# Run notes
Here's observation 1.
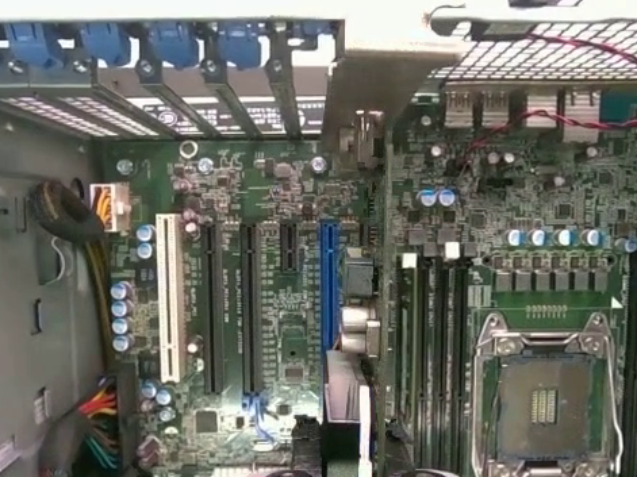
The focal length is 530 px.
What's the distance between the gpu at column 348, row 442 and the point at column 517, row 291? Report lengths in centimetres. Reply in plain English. Estimated: 18.6 cm.
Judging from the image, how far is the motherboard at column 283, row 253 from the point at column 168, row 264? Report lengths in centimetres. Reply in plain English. About 5.8 cm, straight-line.
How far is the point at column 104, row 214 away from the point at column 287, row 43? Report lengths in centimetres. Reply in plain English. Somewhere around 13.1 cm.
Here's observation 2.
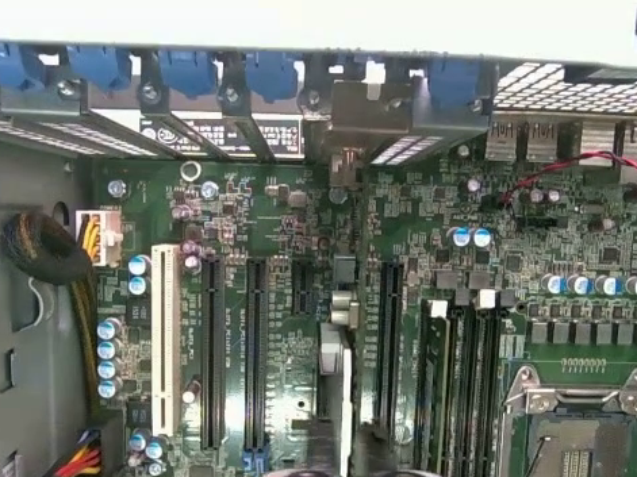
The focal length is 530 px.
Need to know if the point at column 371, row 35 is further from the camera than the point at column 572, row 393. No.
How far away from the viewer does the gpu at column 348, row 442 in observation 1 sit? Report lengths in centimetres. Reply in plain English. About 12.3 cm from the camera.
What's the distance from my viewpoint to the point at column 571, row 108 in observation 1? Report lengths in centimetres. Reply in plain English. The camera is 24.8 cm from the point at column 571, row 108 in observation 1.
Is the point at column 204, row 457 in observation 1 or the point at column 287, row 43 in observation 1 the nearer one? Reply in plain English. The point at column 287, row 43 in observation 1 sits closer.
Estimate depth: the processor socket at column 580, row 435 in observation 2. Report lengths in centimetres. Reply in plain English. Around 24.9 cm.
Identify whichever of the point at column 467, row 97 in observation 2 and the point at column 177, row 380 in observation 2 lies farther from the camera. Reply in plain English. Farther: the point at column 177, row 380 in observation 2
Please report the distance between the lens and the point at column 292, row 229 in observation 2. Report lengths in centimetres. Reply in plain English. About 24.5 cm.
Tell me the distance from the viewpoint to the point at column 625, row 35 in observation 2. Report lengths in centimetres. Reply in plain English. Around 9.5 cm.
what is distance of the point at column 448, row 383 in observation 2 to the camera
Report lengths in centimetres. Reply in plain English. 24.6 cm, roughly.
